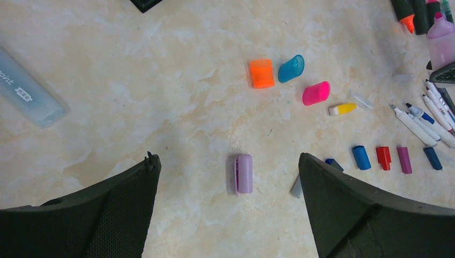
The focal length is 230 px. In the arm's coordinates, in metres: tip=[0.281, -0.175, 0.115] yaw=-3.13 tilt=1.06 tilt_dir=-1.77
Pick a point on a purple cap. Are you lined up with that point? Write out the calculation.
Purple cap: at (243, 161)
Where the gripper would land if it went straight down: (197, 161)
Gap right in the picture: about 0.046 m
Gap up in the picture: about -0.001 m
Picture right, in the arm's axes = (cos(yaw), sin(yaw)) = (cos(-3.13), sin(-3.13)) = (-1.000, -0.012)
Picture up, in the arm's axes = (-sin(yaw), cos(yaw)) = (0.012, -1.000)
Move = gap right * picture right + gap up * picture up = 0.046 * (-1.000, -0.012) + (-0.001) * (0.012, -1.000) = (-0.046, 0.000) m
New position = tip + move = (0.281, -0.175) + (-0.046, 0.000) = (0.235, -0.175) m
Length of the move = sqrt((-0.046)^2 + 0.000^2) = 0.046 m
Lined up (within 0.02 m)? 0.046 >= 0.02, so no
